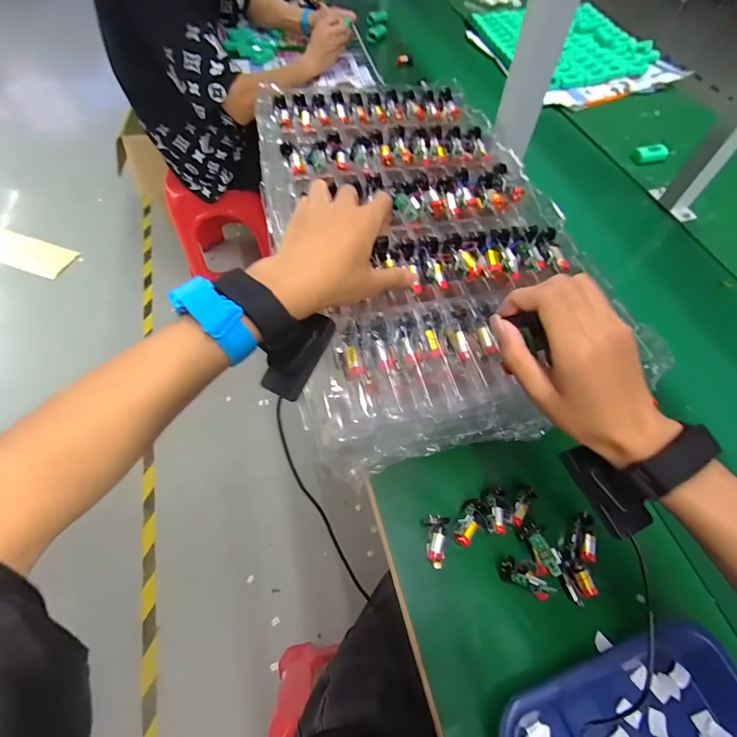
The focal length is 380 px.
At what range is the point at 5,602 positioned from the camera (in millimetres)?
171

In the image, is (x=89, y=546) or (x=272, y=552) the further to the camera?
(x=89, y=546)

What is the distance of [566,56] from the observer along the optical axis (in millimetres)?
1067

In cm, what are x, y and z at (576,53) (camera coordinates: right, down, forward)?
(58.1, -87.9, 106.9)

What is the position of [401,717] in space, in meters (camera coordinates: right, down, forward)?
(0.040, 0.422, 0.462)

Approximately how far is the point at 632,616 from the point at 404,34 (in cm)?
166.5

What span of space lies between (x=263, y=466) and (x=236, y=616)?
1.273ft

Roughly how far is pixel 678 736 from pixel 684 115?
47.60 inches

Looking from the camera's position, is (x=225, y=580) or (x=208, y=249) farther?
(x=208, y=249)

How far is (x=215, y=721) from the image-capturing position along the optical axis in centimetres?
88.2

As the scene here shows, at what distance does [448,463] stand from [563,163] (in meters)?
0.769

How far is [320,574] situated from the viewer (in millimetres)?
1075

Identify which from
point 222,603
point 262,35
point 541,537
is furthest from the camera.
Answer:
point 262,35

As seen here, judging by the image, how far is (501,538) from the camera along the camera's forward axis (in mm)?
461

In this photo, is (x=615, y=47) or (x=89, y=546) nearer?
(x=615, y=47)

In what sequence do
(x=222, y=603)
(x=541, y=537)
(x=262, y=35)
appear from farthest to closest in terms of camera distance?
(x=262, y=35), (x=222, y=603), (x=541, y=537)

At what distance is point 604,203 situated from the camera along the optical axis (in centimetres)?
84.6

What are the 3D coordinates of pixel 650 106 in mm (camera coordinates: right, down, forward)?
(727, -675, 986)

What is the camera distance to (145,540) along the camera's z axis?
1.122 m

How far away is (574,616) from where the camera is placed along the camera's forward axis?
41.8 centimetres

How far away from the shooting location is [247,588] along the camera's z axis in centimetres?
104.0

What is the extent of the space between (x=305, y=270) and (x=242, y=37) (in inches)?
50.27

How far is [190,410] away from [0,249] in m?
1.317
